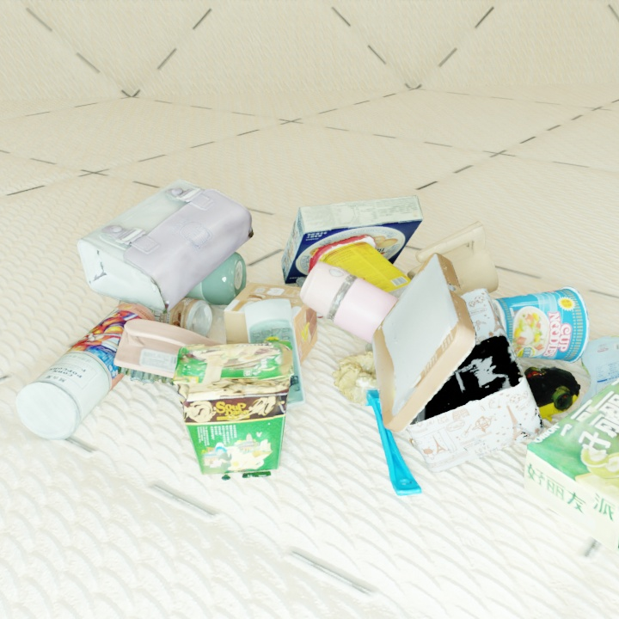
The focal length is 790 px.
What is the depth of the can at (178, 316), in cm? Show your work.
Opposite edges: (120, 301), (210, 328)
Physical size ~ 12.7 cm
Apparent size = sqrt((210 - 120)**2 + (328 - 301)**2) = 94 px
Distance = focal length * physical size / apparent size = 790 * 12.7 / 94 = 106.7 cm
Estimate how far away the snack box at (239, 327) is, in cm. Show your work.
Opposite edges: (224, 322), (317, 322)
Physical size ~ 11.9 cm
Apparent size = 317 - 224 = 93 px
Distance = focal length * physical size / apparent size = 790 * 11.9 / 93 = 101.1 cm
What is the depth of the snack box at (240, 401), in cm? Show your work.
Opposite edges: (225, 344), (225, 478)
Physical size ~ 13.7 cm
Apparent size = 478 - 344 = 134 px
Distance = focal length * physical size / apparent size = 790 * 13.7 / 134 = 80.8 cm
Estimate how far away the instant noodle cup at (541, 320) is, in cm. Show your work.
Opposite edges: (502, 321), (588, 321)
Physical size ~ 10.7 cm
Apparent size = 588 - 502 = 86 px
Distance = focal length * physical size / apparent size = 790 * 10.7 / 86 = 98.3 cm
